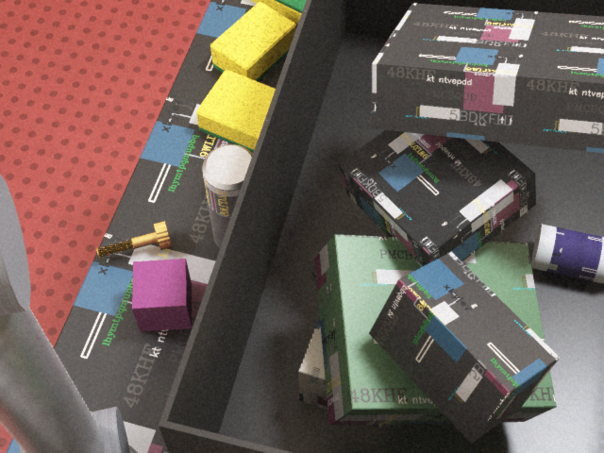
Between the bolt seen at (140,242) and the sponge seen at (254,42), what's the distance (millimetres)? Answer in JSON.
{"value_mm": 279}
How far is the point at (264,418) from me, looking through this camera (millimetres)? Answer in JSON.
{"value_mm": 973}
Is the box seen at (438,191) in front of the bolt seen at (140,242), as seen from the camera? Answer in JSON.
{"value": true}
Which has the larger depth value, the point at (582,179) or the point at (92,17)? Answer in JSON.
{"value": "point at (92,17)"}
How much is the distance from the point at (524,159) to the box seen at (438,191) (millimetres)? Answer in JSON.
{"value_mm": 275}
What is the depth value of the point at (524,159) (millimetres)? Answer in JSON.
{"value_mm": 1125}
